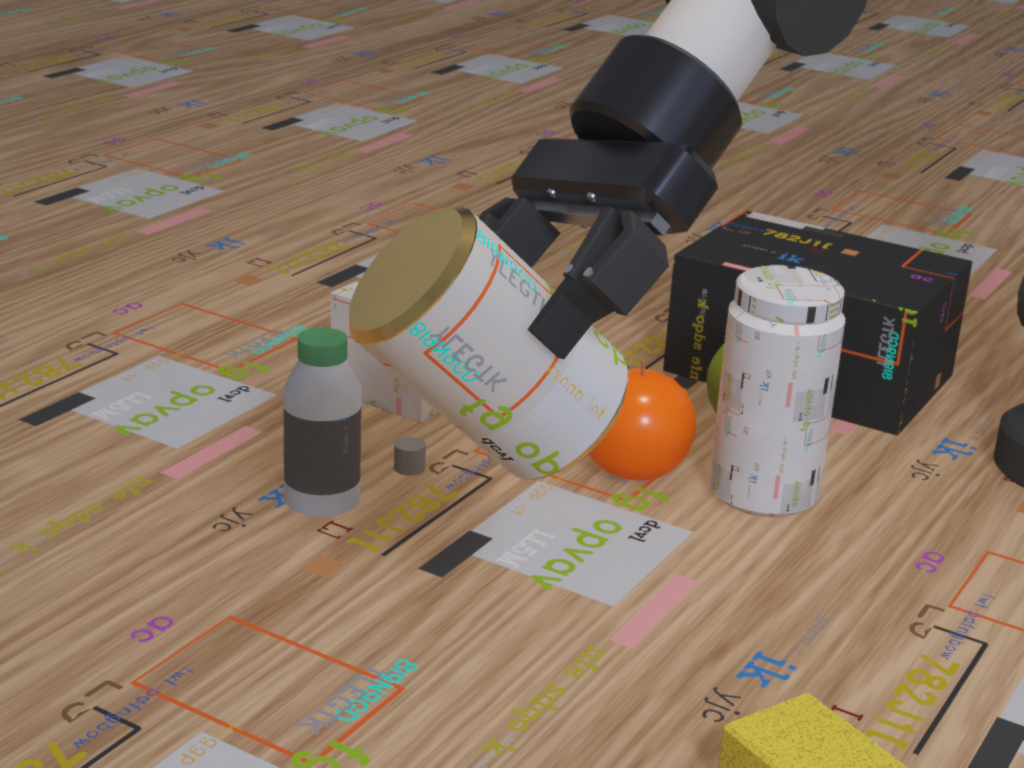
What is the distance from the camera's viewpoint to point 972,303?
1406 millimetres

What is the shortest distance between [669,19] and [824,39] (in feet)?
0.244

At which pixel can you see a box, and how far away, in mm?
(879, 310), 1135 mm

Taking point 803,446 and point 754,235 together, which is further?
point 754,235

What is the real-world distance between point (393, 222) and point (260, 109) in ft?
1.320

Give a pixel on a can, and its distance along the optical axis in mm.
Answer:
[483,347], 680 mm

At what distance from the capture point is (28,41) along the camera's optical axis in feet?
6.825

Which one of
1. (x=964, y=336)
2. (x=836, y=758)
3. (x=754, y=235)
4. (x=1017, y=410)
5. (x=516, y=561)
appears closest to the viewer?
(x=836, y=758)

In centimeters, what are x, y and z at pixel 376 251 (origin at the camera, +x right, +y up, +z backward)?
(-12.0, 11.7, -144.8)

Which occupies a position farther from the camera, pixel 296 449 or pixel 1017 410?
pixel 1017 410

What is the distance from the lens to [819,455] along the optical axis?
3.387ft

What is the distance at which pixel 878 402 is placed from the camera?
1.159 meters

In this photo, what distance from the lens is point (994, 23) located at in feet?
8.167

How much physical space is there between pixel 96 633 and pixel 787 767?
378 mm

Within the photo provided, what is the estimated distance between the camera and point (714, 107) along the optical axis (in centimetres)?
72.0

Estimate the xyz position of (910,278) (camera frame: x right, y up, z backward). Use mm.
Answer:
(287, 76, -1180)

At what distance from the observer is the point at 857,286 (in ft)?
3.806

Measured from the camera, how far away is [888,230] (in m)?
1.572

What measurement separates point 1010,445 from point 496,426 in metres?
0.520
